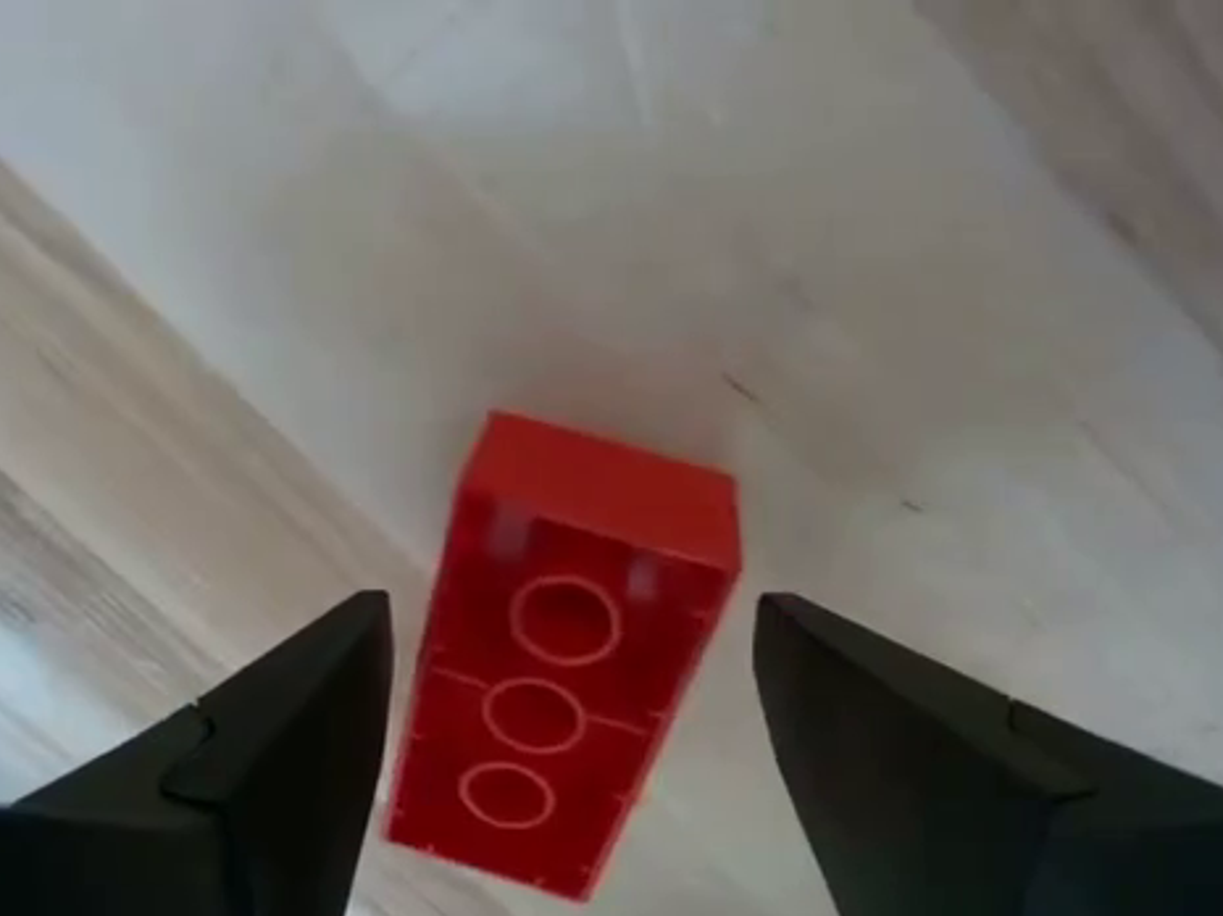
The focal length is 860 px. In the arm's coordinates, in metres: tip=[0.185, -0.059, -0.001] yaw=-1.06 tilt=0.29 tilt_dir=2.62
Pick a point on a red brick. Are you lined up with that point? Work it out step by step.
Red brick: pixel (561, 656)
Spot straight below the gripper: (583, 631)
Error right in the image ~ 0.000 m
Error up in the image ~ 0.008 m, ignoring height (the point only appears below the landing spot because of the viewpoint)
Image right, in the arm's axes = (cos(yaw), sin(yaw)) = (cos(-1.06), sin(-1.06)) = (0.489, -0.872)
Image up, in the arm's axes = (-sin(yaw), cos(yaw)) = (0.872, 0.489)
Move = error right * image right + error up * image up = 0.000 * (0.489, -0.872) + 0.008 * (0.872, 0.489) = (0.007, 0.004) m
Target = tip + move = (0.185, -0.059) + (0.007, 0.004) = (0.192, -0.055) m
Length of the move = sqrt(0.007**2 + 0.004**2) = 0.008 m
Lined up (within 0.02 m)? 0.008 < 0.02, so yes
